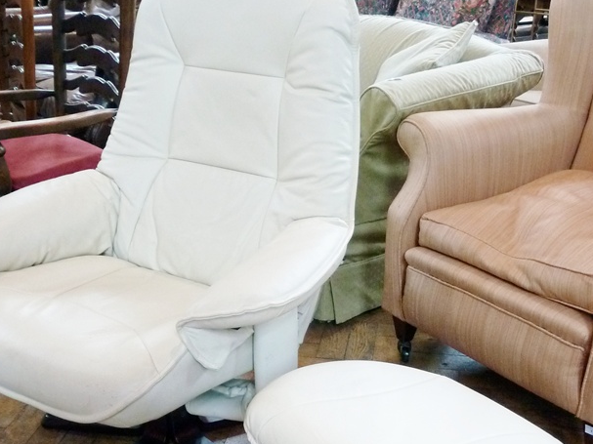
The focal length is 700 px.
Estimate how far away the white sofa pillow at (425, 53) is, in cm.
213.1
